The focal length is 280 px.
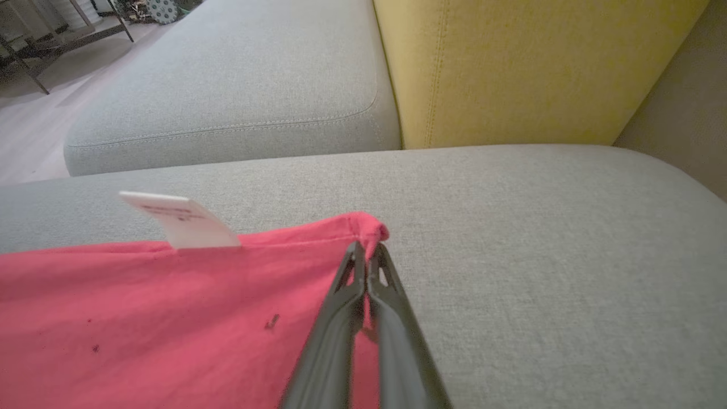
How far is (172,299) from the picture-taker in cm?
17.3

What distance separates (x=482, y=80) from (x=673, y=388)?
1.029 ft

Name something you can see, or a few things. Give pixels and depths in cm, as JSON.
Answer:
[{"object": "white label", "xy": [182, 218], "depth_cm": 16.8}, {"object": "jersey", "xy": [142, 318], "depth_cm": 16.9}]

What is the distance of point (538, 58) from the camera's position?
11.65 inches

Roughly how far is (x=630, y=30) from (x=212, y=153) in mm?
531

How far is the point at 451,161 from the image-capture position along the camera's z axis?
0.278 metres

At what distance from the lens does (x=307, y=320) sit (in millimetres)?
158

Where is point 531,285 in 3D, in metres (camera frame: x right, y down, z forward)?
(0.105, 0.036, 0.176)

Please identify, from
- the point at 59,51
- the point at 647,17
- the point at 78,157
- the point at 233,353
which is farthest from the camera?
the point at 59,51

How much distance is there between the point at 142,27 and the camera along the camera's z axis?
6.616 feet

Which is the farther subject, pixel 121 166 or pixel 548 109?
pixel 121 166

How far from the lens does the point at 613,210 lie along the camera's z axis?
0.220m

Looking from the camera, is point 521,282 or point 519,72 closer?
point 521,282

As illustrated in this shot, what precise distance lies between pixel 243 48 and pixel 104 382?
1.810ft

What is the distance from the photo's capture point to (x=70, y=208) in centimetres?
25.8

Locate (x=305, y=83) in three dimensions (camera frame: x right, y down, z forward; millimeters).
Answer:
(-92, -226, 436)

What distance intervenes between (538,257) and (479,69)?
23.1 centimetres

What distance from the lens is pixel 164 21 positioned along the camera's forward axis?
1.996m
